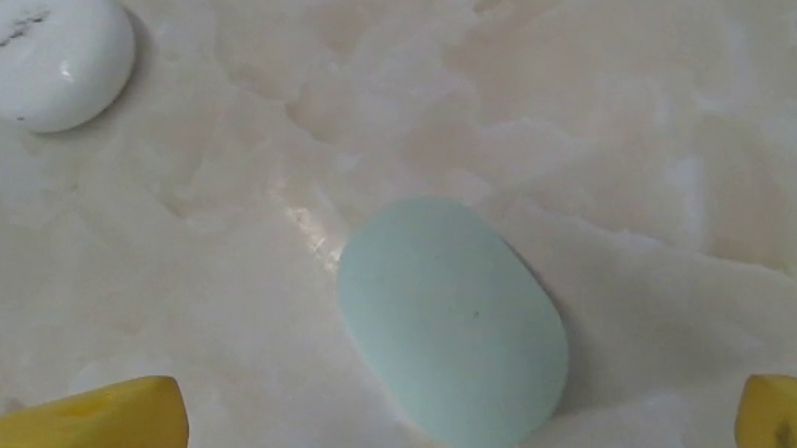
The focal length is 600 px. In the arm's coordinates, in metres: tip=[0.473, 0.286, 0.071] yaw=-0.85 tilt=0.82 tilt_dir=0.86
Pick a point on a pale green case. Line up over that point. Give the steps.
Pale green case: pixel (452, 320)
Going straight down, the gripper lands at: (492, 407)
Error right in the picture ~ -0.010 m
Error up in the picture ~ 0.021 m
Picture right, in the arm's axes = (cos(yaw), sin(yaw)) = (cos(-0.85), sin(-0.85)) = (0.660, -0.751)
Picture up, in the arm's axes = (-sin(yaw), cos(yaw)) = (0.751, 0.660)
Move = error right * picture right + error up * picture up = -0.010 * (0.660, -0.751) + 0.021 * (0.751, 0.660) = (0.009, 0.021) m
Target = tip + move = (0.473, 0.286) + (0.009, 0.021) = (0.482, 0.307) m
Distance to move = sqrt(0.009**2 + 0.021**2) = 0.023 m
Lined up before moving (within 0.02 m)? 0.023 >= 0.02, so no
